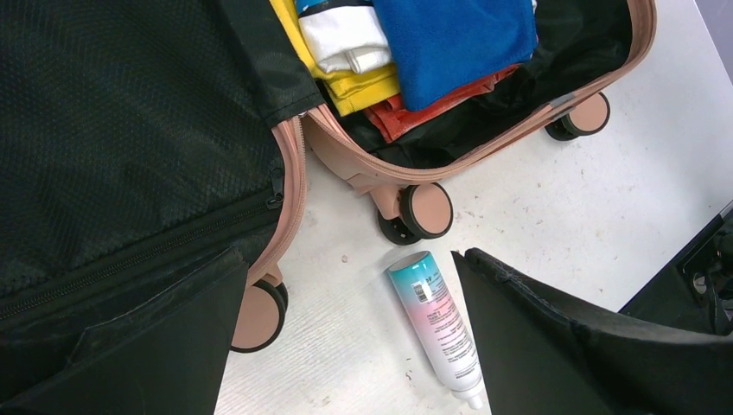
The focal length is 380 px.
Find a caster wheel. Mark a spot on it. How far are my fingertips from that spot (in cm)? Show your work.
Where the fingertips would meet: at (351, 254), depth ≈ 14.9 cm
Caster wheel: at (260, 320), depth ≈ 26.9 cm
Forward = object depth - fingertip depth = 26.9 - 14.9 = 12.0 cm
Right of the fingertips ≈ -7.0 cm
Down from the fingertips ≈ 6.1 cm
Distance = √(forward² + right² + down²) = √(12.0² + (-7.0)² + 6.1²) = 15.2 cm
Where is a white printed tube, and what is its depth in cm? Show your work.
Position in the image: (446, 341)
Edge pixels: (421, 343), (462, 323)
Span in pixels = √((462 - 421)² + (343 - 323)²) = 46 px
Physical span ≈ 4.2 cm
Distance = focal length · physical span / span in pixels = 380 · 4.2 / 46 = 34.7 cm
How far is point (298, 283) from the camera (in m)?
0.337
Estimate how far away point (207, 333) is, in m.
0.115
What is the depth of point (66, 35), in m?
0.221
